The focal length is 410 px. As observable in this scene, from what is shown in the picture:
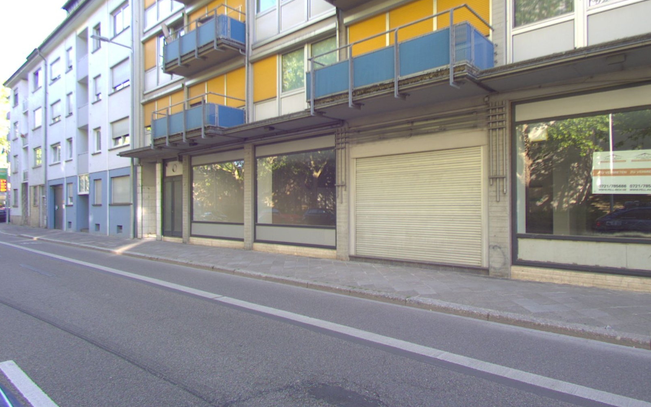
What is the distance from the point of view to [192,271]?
10.4 meters

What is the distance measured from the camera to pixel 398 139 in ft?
31.3

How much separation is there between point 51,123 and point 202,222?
20.0 m

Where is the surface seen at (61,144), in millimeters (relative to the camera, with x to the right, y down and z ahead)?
(-17333, -3742, 26763)

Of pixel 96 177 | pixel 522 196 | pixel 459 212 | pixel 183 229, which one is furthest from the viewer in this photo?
pixel 96 177

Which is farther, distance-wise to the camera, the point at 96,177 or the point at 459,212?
the point at 96,177

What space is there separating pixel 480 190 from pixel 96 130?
71.5 ft

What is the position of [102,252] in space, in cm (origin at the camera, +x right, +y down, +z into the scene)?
(-843, 181, 1544)

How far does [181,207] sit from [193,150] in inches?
95.7

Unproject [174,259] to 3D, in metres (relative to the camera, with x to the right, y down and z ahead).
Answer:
(-4.50, 1.62, 12.13)

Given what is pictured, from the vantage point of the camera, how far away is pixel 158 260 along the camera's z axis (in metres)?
12.4

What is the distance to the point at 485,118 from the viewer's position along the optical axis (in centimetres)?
815

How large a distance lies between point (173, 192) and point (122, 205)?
482 cm

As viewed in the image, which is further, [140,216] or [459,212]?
[140,216]

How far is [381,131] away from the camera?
9.62 m

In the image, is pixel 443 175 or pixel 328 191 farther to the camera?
pixel 328 191

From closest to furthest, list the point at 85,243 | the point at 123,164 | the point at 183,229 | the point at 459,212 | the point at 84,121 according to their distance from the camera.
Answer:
1. the point at 459,212
2. the point at 183,229
3. the point at 85,243
4. the point at 123,164
5. the point at 84,121

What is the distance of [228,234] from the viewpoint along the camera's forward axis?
14.1m

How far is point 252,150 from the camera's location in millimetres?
13157

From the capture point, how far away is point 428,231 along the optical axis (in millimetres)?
8986

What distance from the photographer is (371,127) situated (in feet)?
32.3

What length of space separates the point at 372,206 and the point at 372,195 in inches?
10.9

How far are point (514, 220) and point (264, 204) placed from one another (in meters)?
8.02
